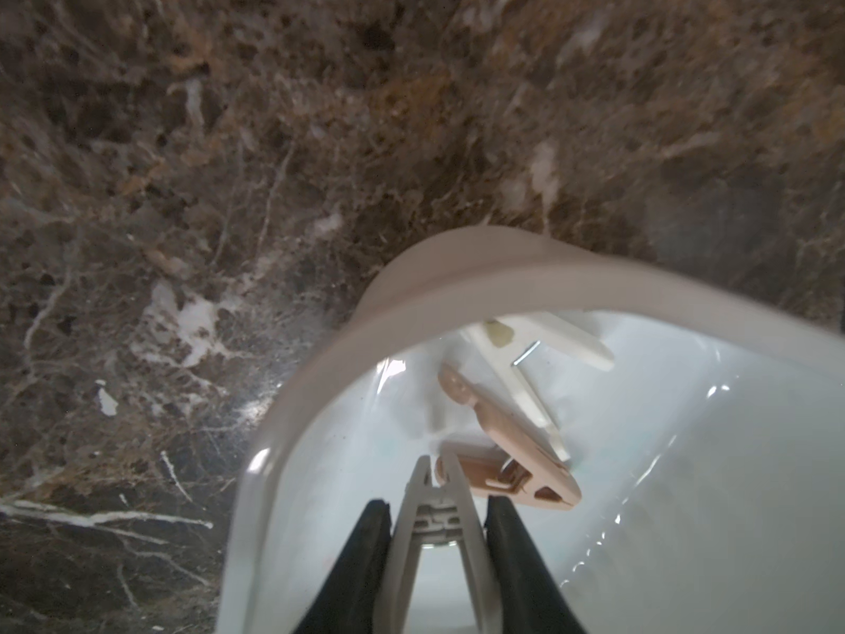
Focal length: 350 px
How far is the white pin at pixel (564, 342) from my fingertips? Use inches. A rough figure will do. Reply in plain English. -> Distance from the claw tips to the white pin at pixel (564, 342) is estimated at 2 inches.
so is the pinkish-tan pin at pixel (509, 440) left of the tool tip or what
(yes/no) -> No
